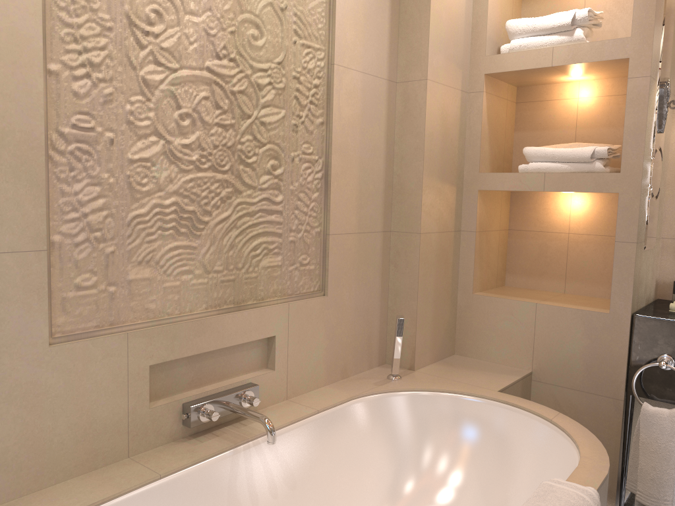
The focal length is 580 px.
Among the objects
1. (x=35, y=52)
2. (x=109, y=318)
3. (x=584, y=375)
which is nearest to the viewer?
(x=35, y=52)

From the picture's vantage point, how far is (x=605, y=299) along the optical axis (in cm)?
271

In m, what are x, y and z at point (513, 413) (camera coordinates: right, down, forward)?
(0.65, 0.59, 2.16)

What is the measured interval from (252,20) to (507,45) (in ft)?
4.22

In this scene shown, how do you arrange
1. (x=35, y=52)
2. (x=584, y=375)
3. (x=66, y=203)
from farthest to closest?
1. (x=584, y=375)
2. (x=66, y=203)
3. (x=35, y=52)

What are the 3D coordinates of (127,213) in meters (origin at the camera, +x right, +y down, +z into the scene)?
(-0.58, -0.11, 1.61)

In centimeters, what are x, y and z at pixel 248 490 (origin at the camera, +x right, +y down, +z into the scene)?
(-26, 71, 174)

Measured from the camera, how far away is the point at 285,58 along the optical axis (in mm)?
2026

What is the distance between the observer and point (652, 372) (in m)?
2.29

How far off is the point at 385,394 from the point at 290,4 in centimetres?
148

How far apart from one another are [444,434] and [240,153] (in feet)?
4.33

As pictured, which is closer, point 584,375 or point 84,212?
point 84,212

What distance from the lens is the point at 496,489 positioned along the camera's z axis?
2109 millimetres

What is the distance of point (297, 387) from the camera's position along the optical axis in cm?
218

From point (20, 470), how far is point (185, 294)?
24.5 inches

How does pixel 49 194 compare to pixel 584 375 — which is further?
pixel 584 375

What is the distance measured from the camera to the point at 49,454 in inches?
57.8

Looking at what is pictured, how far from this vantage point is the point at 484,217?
2783 mm

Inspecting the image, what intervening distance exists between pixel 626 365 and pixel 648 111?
3.29 ft

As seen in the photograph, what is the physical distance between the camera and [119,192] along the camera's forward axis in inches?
62.4

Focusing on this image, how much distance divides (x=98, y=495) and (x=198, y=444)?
1.15ft

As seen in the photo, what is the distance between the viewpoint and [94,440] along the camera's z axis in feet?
5.12
